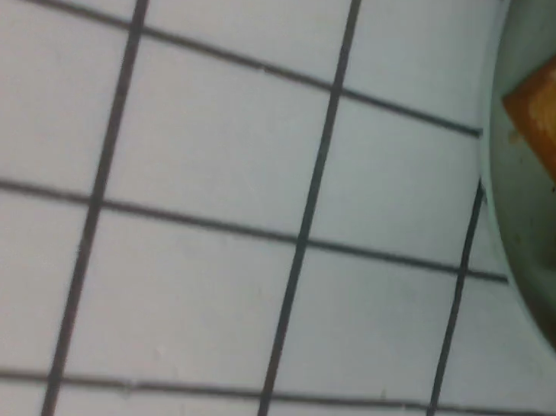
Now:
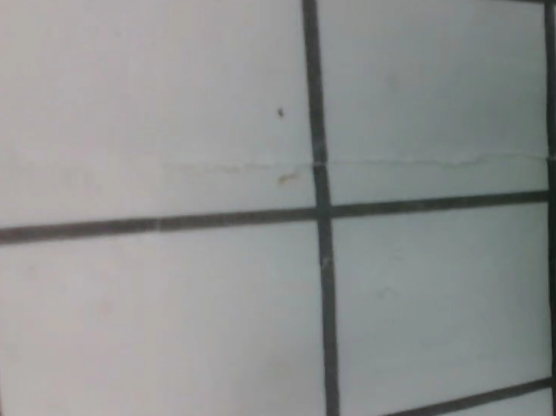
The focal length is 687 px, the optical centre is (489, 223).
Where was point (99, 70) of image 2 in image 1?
out of view
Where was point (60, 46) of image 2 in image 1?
out of view
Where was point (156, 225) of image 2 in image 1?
out of view
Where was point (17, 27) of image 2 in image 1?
out of view
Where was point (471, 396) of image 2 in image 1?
[434, 111]
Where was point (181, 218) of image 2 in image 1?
out of view
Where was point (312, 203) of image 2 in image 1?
out of view
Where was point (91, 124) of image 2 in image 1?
out of view
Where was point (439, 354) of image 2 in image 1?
[420, 71]
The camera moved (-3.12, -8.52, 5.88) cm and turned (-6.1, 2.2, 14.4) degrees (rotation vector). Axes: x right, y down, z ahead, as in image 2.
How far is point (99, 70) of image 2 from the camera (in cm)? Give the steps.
Match in image 1: out of view, so can't triangulate
Depth by eye ≈ 10.5 cm
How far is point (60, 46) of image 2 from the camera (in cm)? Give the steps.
Match in image 1: out of view, so can't triangulate
Depth by eye ≈ 10.3 cm
